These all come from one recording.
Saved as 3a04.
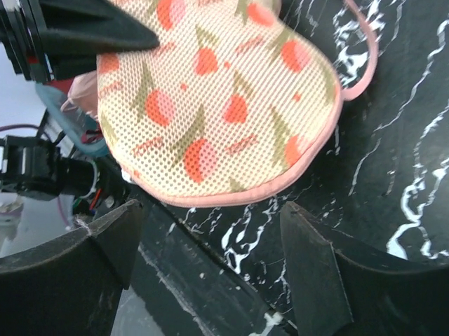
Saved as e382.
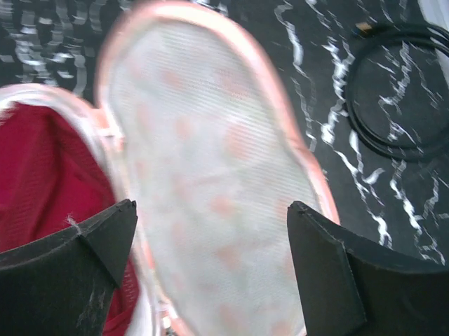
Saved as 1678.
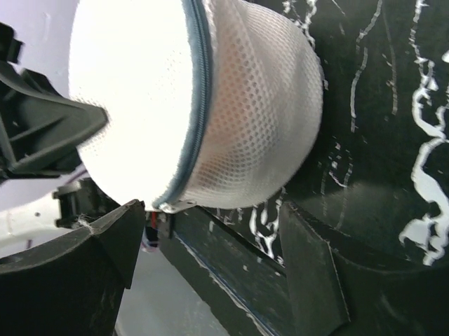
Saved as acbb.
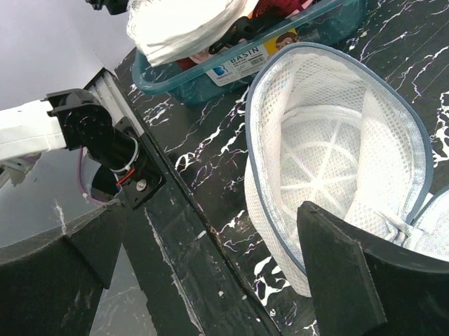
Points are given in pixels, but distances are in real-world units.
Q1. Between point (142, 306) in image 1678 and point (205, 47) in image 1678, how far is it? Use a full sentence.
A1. The estimated distance from point (142, 306) in image 1678 to point (205, 47) in image 1678 is 664mm.

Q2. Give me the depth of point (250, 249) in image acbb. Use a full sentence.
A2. Looking through the camera, point (250, 249) in image acbb is about 341mm away.

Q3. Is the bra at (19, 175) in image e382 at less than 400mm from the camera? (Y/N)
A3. Y

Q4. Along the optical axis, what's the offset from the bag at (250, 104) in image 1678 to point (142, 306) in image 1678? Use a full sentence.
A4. Point (142, 306) in image 1678 is more remote from the camera than the bag at (250, 104) in image 1678 by 507mm.

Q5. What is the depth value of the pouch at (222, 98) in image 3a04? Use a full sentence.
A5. In camera coordinates, the pouch at (222, 98) in image 3a04 has a depth of 212mm.

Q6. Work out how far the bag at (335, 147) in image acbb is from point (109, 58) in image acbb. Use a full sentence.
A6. The Euclidean distance from the bag at (335, 147) in image acbb to point (109, 58) in image acbb measures 577mm.

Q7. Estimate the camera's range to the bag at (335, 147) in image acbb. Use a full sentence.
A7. In camera coordinates, the bag at (335, 147) in image acbb has a depth of 326mm.

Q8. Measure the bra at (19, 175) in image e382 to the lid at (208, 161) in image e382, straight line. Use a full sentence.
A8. The Euclidean distance from the bra at (19, 175) in image e382 to the lid at (208, 161) in image e382 measures 171mm.

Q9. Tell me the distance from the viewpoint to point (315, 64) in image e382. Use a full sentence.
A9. Point (315, 64) in image e382 has a depth from the camera of 327mm.

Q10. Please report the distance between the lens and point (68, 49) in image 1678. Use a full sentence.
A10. The image puts point (68, 49) in image 1678 at a depth of 693mm.

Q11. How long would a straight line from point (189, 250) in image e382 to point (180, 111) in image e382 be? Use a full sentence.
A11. Between point (189, 250) in image e382 and point (180, 111) in image e382, the distance is 144mm.

